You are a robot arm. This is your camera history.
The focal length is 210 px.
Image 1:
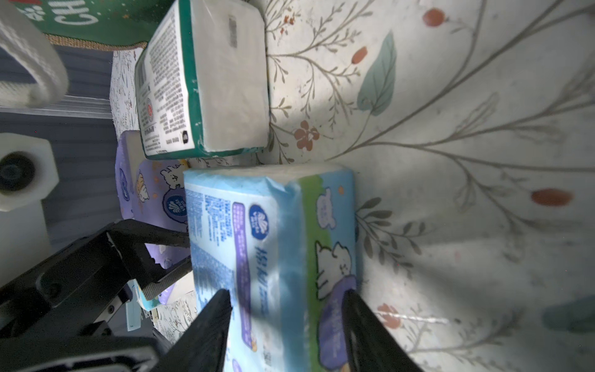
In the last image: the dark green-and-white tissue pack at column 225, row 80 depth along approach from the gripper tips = 7.6 cm
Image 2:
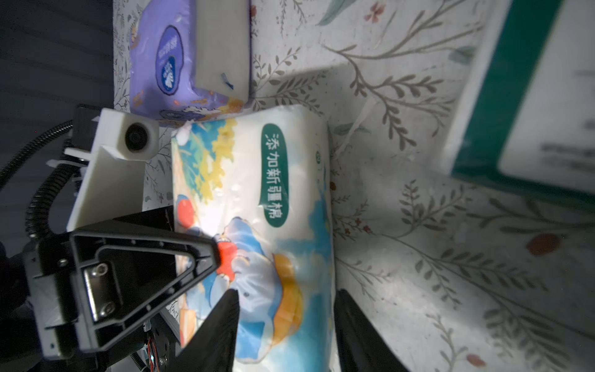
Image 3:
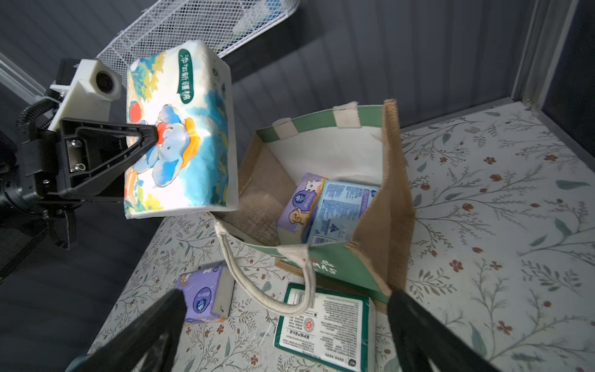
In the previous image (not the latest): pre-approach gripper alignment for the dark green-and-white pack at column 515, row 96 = 5.6 cm right / 8.3 cm up
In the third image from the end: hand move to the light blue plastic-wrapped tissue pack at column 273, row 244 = 0.6 cm left / 3.2 cm up / 0.0 cm back
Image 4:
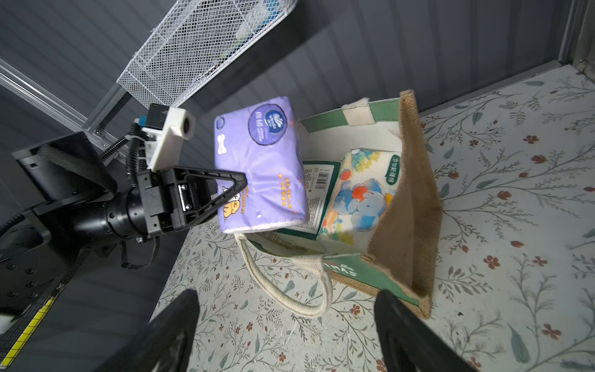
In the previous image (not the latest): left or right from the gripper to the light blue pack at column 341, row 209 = Right
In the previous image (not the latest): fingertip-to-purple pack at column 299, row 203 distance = 29.7 cm
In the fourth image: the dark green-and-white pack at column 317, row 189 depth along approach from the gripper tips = 24.5 cm
